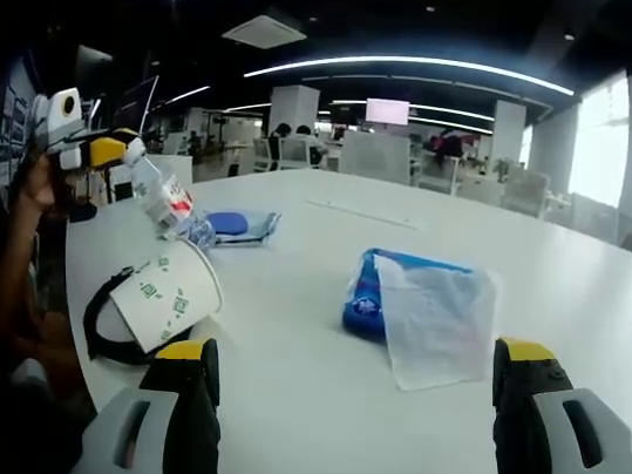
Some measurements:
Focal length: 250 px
### I'm trying to tell which is farther from the camera, point [531, 208] or point [386, 254].
point [531, 208]

### Give an estimate of the distance between point [470, 102] and point [386, 254]. Measure in feet. Leave out the unit.
17.7

### Is point [512, 99] out past 20 ft from the camera? Return a boolean.
False

### Please tell me the depth of point [168, 357] as seen from the camera. Measure in feet. Leave out the unit.
0.3

### What's the z-distance of point [310, 424] from the camera (feet)? Leave out the unit.
0.4

